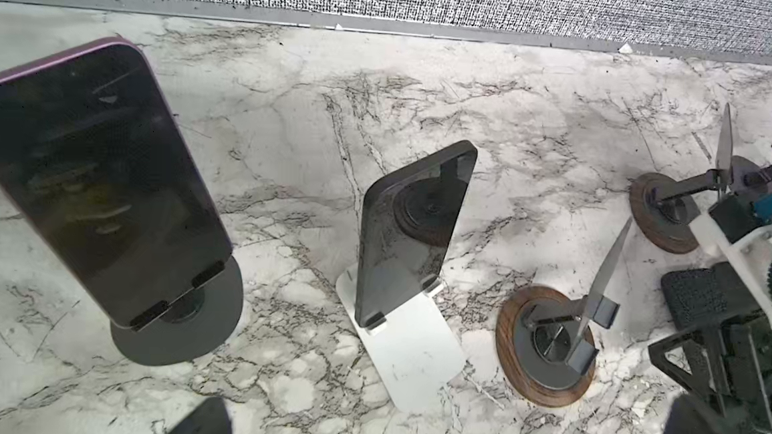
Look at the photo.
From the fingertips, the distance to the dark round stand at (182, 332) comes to twenty-nine centimetres.
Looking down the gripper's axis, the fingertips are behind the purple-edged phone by thirteen centimetres.
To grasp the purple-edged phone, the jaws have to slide left.
